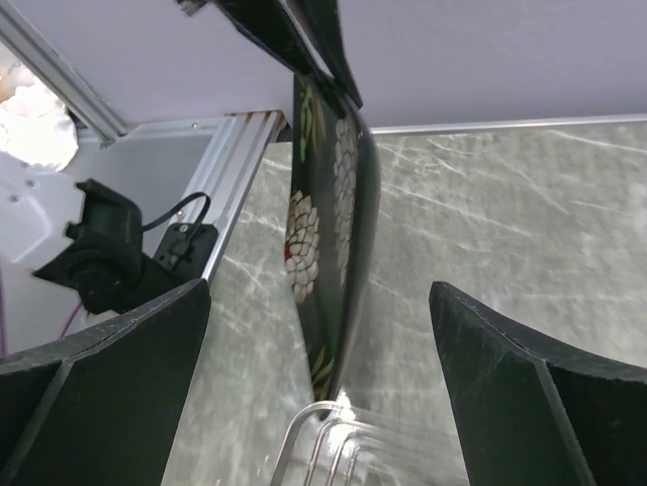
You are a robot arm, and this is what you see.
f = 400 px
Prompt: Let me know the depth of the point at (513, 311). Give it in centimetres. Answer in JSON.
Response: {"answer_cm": 32.6}

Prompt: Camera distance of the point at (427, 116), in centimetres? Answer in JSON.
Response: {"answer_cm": 49.7}

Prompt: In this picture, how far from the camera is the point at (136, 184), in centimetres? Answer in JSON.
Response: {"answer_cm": 56.4}

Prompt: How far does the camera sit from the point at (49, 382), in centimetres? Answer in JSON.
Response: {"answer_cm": 6.7}

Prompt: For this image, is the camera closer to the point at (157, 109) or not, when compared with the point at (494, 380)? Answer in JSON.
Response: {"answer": false}

